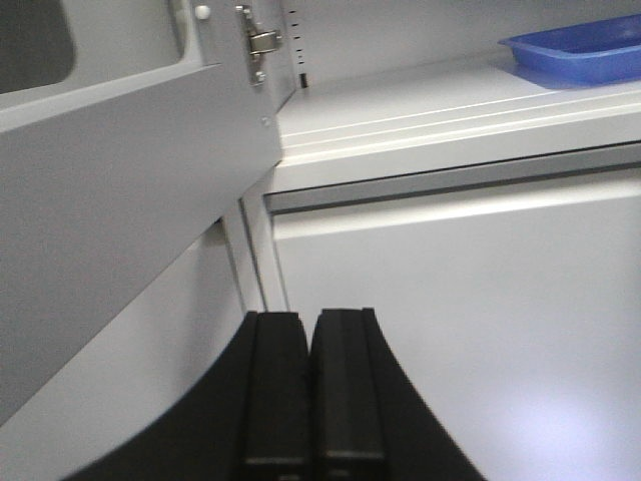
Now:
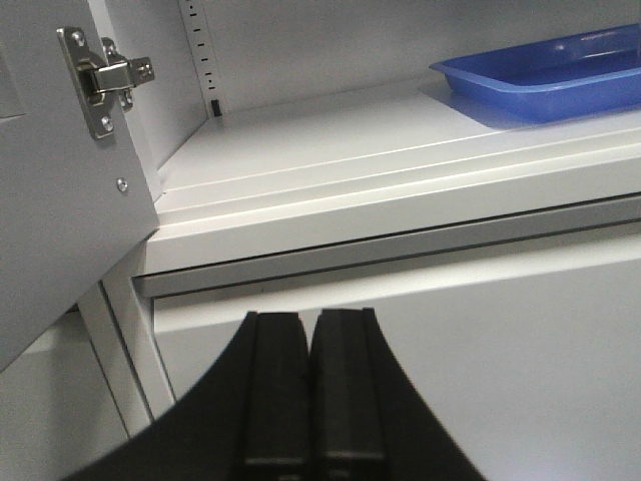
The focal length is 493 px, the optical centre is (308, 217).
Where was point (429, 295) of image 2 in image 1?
[489, 217]
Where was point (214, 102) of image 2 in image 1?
[302, 75]
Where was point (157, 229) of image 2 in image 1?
[281, 160]
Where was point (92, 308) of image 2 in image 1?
[231, 219]
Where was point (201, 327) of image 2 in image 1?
[309, 236]
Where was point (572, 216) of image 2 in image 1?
[610, 155]
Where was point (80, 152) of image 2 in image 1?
[244, 94]
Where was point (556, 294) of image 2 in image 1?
[594, 219]
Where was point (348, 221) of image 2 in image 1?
[427, 155]
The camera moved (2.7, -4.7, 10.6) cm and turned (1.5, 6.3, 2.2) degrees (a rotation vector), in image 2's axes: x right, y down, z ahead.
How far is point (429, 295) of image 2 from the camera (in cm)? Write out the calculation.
Match in image 1: (489, 217)
Lens distortion: small
With the camera's turn undone = (489, 217) rotated by (-1.5, -6.3, -2.2) degrees = (430, 224)
Disparity in y = 224 − 295 = -71 px
Pixels from centre = 224 − 217 = 7 px
Depth = (focal length × move down − pixels from centre × move ahead) / disparity = (493 × (-4.7) − 7 × 10.6) / (-71) = (-2317.1 − 74.2) / (-71) = -2391.3 / (-71) = 33.7 cm
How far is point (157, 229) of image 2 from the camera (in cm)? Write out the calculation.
Match in image 1: (281, 160)
Lens distortion: small
With the camera's turn undone = (281, 160) rotated by (-1.5, -6.3, -2.2) degrees = (224, 175)
Disparity in x = 224 − 157 = 67 px
Pixels from centre = 224 − 308 = -84 px
Depth = (focal length × move right − pixels from centre × move ahead) / disparity = (493 × 2.7 − (-84) × 10.6) / 67 = (1331.1 − (-890.4)) / 67 = 2221.5 / 67 = 33.2 cm
